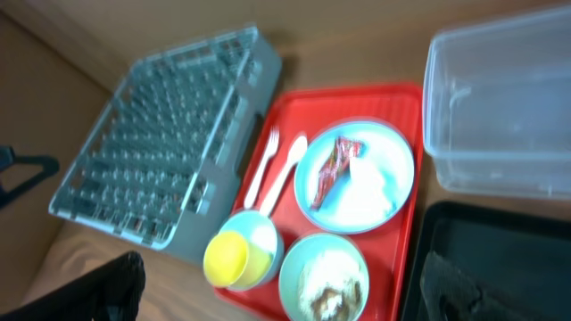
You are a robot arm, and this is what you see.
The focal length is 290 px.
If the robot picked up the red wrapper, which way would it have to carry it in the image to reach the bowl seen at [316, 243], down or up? Down
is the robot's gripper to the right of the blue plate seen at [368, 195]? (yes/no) No
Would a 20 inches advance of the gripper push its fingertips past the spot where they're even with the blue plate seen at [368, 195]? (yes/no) Yes
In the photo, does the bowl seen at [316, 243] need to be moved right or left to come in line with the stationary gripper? Left
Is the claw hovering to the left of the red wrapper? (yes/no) Yes
